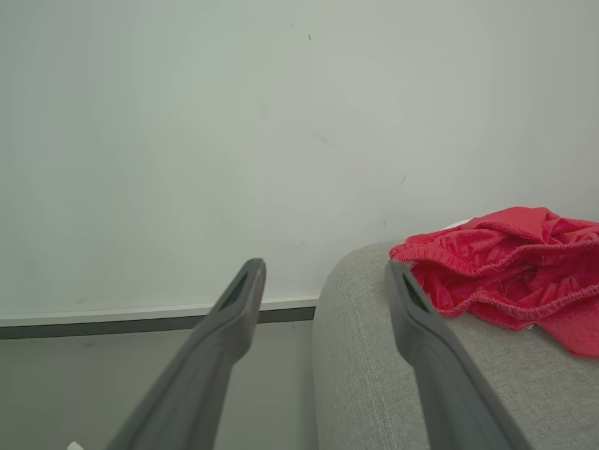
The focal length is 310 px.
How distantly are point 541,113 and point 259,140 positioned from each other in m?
0.536

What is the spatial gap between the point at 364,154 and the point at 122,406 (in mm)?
660

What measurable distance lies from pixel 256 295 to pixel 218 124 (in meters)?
0.520

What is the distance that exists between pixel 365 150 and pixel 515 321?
16.81 inches

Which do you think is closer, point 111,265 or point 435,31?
point 435,31

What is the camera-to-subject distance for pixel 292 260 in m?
0.679

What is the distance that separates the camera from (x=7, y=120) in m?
0.549

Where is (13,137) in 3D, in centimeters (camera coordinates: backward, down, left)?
(-56.1, -15.1, 49.3)

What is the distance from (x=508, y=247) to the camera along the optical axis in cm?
23.0

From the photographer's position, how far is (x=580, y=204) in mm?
623

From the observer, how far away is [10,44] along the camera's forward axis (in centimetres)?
50.4

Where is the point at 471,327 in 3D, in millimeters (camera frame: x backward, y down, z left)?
(-235, 85, -143)

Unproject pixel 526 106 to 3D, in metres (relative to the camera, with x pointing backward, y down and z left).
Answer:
(-0.540, -0.224, -0.425)

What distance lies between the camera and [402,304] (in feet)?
0.269

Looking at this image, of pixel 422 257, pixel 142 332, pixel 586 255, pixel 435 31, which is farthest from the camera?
pixel 142 332

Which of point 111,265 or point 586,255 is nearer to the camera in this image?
point 586,255

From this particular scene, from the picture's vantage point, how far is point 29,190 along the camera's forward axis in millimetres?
600

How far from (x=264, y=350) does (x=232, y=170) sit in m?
0.393

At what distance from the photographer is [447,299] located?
253 mm

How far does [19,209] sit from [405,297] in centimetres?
77.5

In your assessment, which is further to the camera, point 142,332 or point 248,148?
point 142,332

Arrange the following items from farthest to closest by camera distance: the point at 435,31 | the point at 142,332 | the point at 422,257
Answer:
the point at 142,332, the point at 435,31, the point at 422,257

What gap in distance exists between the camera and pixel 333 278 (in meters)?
0.395
